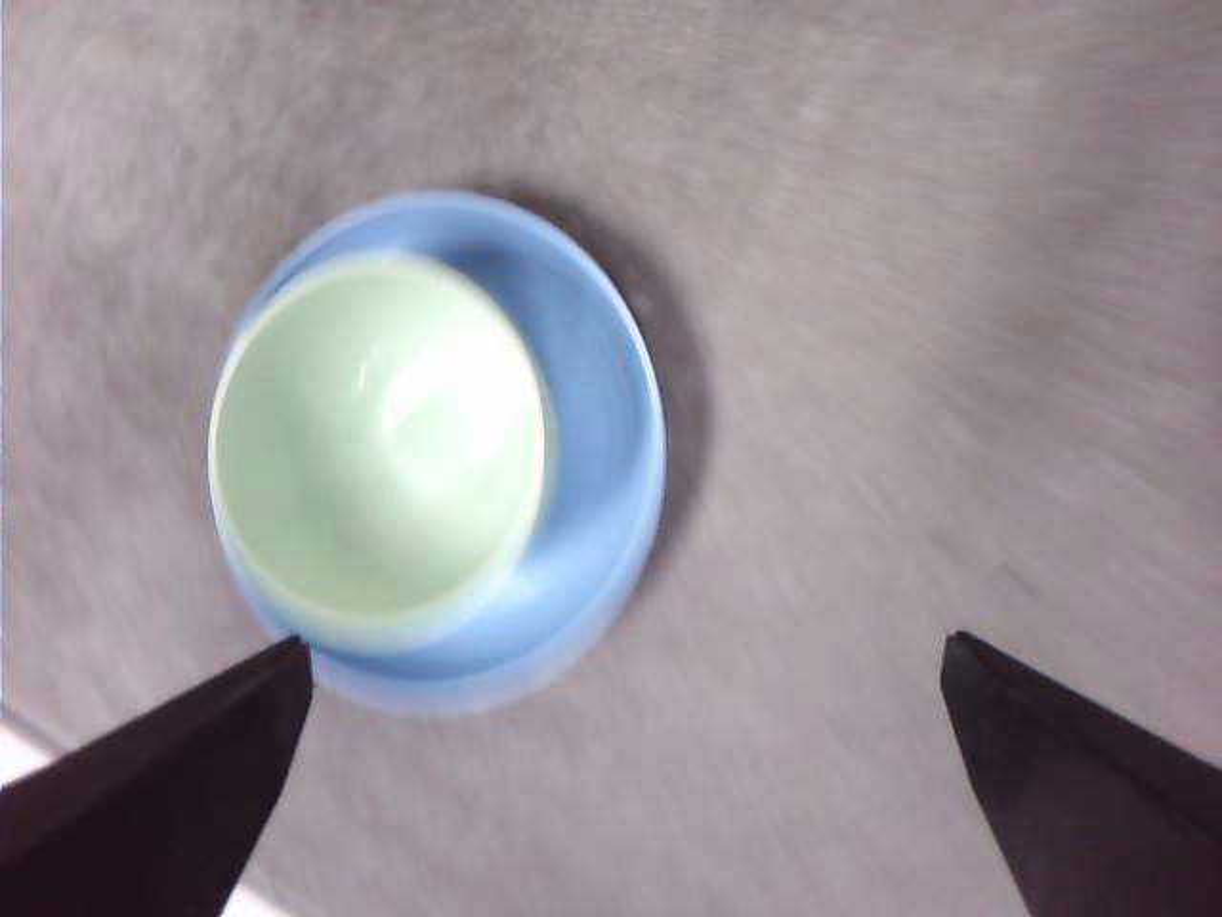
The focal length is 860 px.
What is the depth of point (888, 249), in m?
0.301
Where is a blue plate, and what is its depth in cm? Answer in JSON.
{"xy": [566, 591], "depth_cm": 32.6}
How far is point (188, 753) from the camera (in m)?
0.094
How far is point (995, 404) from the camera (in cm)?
29.0
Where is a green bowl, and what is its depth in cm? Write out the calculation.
Pixel: (379, 430)
Opposite edges: (377, 258), (377, 650)
Size in pixels = 650 - 258 = 392 px
Real size ≈ 15.5 cm
Distance = focal length × real size / size in pixels = 860 × 15.5 / 392 = 34.0 cm
